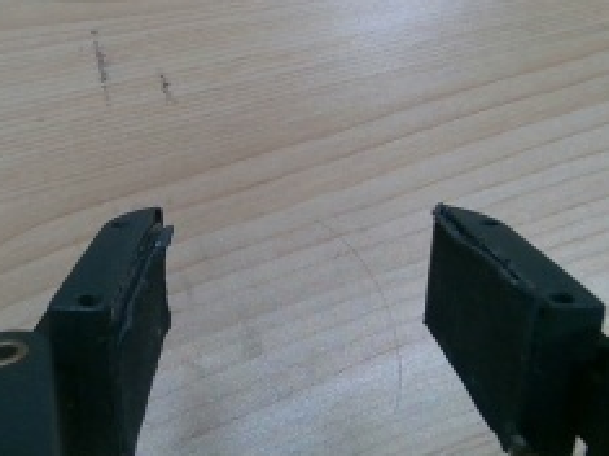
**Distance from camera to the point at (174,63) minus distance to the point at (27,304): what is it, in centimeters? Round it. Just the number.**
5

**So is the point at (281,418) further from the camera than 20 cm, would you say?**
Nope

**Work out how far the point at (102,400) is from the camera's viewpoint. (in centimeters) Round it. Just the number.**
7

**Quick one: how much further out is the point at (229,6) than the point at (459,203), in centimeters? Round it. Just the number.**
4

